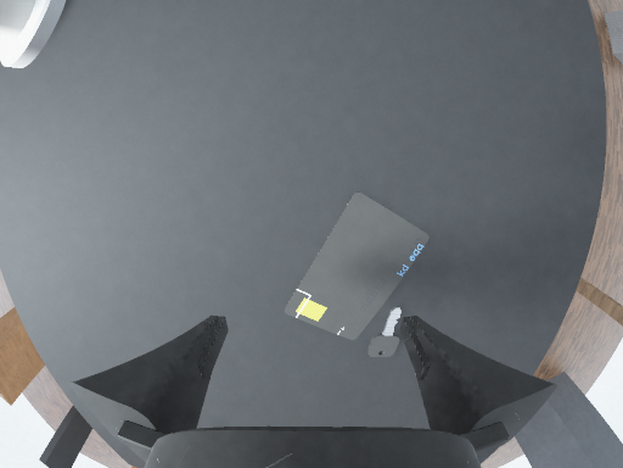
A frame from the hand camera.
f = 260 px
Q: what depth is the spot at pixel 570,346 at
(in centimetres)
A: 131.2 cm.
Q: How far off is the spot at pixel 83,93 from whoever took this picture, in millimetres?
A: 108 mm.
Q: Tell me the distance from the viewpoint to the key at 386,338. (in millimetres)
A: 165 mm.
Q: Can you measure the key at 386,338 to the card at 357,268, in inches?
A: 2.3 in.
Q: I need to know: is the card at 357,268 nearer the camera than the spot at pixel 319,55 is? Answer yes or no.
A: No.
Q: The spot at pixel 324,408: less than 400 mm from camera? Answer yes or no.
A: Yes.
